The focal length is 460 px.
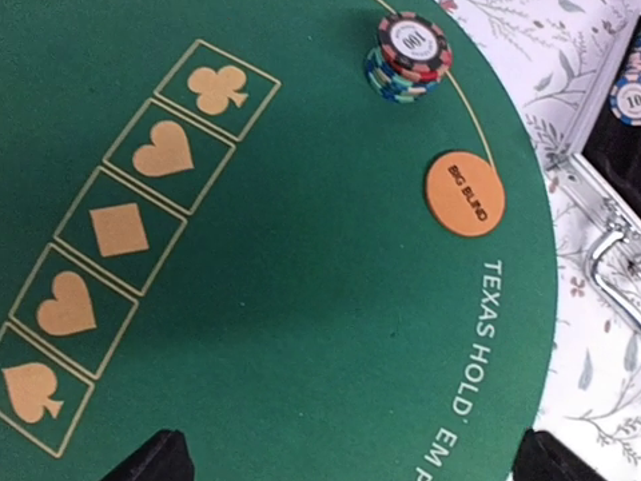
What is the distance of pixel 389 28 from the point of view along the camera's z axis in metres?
0.220

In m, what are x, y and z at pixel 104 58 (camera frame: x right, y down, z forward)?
(-0.122, -0.100, 0.222)

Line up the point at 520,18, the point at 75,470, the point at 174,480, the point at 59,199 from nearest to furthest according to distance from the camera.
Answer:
the point at 174,480, the point at 75,470, the point at 59,199, the point at 520,18

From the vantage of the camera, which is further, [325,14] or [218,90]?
[325,14]

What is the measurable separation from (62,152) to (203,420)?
0.492 ft

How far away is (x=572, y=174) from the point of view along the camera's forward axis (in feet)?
0.795

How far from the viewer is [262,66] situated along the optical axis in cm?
23.8

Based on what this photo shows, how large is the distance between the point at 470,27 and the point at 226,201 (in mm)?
205

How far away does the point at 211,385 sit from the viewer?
198mm

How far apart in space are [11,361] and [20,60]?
0.544 ft

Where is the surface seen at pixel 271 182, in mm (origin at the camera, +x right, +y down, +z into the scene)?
(-24, -29, 224)

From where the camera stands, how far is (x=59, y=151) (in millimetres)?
207

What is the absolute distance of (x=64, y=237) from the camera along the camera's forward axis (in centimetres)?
19.9

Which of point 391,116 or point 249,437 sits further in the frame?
point 391,116

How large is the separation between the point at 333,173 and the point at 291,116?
3.8 cm

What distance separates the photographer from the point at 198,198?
0.708ft

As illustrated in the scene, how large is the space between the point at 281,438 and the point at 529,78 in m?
0.273

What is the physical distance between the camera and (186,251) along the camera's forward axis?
0.209m

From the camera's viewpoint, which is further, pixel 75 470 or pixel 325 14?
pixel 325 14

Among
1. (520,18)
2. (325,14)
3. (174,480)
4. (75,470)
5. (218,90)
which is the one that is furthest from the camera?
(520,18)

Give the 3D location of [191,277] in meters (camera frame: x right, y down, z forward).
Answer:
(-0.060, 0.017, 0.207)

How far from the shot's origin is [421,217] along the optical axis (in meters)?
0.235

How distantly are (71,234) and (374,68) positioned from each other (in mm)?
181
